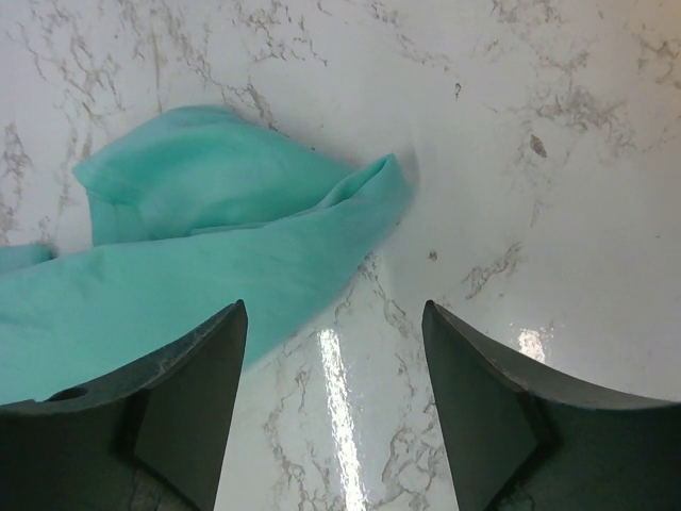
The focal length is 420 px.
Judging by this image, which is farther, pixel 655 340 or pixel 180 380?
pixel 655 340

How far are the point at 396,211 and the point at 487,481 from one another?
162 mm

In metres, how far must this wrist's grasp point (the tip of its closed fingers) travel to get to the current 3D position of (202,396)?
0.058

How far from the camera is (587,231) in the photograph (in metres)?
0.211

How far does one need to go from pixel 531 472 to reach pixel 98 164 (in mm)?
319

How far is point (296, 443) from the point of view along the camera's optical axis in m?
0.249

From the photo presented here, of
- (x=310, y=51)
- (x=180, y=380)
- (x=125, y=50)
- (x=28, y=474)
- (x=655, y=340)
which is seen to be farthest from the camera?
(x=125, y=50)

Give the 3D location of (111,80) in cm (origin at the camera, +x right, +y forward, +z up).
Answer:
(-17.6, 31.8, 13.6)

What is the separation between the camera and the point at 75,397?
0.234 ft

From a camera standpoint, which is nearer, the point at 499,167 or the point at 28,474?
the point at 28,474

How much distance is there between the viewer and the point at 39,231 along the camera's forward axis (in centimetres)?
32.8

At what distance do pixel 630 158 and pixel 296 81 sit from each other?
196mm

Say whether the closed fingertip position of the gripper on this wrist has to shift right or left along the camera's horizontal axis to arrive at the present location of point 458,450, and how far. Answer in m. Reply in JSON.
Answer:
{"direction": "right", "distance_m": 0.034}

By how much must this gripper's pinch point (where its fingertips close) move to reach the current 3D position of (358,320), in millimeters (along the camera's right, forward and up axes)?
(13, 95, -17)

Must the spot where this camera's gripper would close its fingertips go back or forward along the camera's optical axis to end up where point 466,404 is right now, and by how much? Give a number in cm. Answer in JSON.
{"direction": "back", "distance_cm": 4.8}

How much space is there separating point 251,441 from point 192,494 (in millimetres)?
174

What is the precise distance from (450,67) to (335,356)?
18.1 cm

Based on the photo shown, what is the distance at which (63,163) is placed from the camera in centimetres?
32.6

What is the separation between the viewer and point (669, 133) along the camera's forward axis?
0.203 meters

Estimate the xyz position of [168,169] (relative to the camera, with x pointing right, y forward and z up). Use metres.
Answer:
(-0.116, 0.283, 0.059)

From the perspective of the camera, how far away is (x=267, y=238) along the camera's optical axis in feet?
0.733

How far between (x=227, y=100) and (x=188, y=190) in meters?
0.067

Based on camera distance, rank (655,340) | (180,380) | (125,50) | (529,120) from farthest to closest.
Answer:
(125,50)
(529,120)
(655,340)
(180,380)

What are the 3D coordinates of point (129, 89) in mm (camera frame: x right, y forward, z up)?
(-158, 312, 126)

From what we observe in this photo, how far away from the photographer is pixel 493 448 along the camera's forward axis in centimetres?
8.4

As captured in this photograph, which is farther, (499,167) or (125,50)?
(125,50)

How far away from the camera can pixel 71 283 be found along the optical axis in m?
0.241
